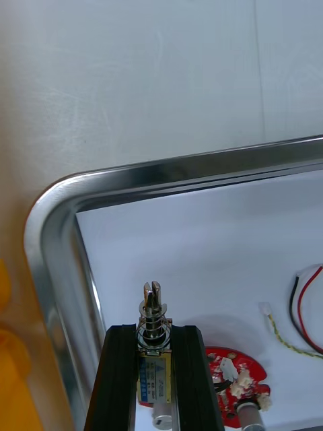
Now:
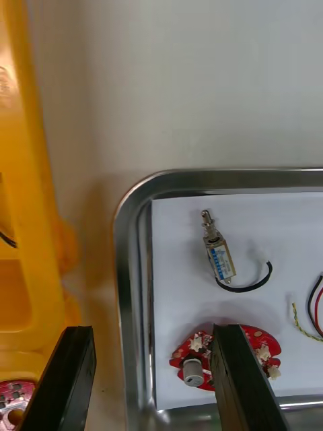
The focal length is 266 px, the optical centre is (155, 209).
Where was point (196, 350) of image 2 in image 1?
hidden
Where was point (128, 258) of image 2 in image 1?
[49, 282]
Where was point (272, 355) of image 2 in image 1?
[256, 381]
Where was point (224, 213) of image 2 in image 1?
[164, 219]
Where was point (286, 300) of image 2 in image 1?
[262, 312]
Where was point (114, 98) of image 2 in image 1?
[20, 109]
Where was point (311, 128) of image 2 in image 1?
[243, 110]
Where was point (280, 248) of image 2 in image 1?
[240, 251]
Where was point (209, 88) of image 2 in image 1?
[120, 84]
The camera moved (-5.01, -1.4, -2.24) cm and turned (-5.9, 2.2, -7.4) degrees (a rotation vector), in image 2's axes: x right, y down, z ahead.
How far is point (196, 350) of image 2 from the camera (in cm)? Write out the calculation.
Match in image 1: hidden, so can't triangulate
Depth ≈ 21.3 cm
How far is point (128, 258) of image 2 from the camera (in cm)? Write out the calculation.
Match in image 1: (49, 282)
Lens distortion: small
Without the rotation = (49, 282) rotated by (5.9, -2.2, 7.4) degrees = (32, 240)
Parallax in x = 32 - 128 = -96 px
Pixels from centre = 32 - 155 = -123 px
Depth = (focal length × move right - pixels from centre × move ahead) / parallax = (266 × (-5.01) - (-123) × (-2.24)) / (-96) = (-1332.66 - 275.52) / (-96) = -1608.18 / (-96) = 16.8 cm
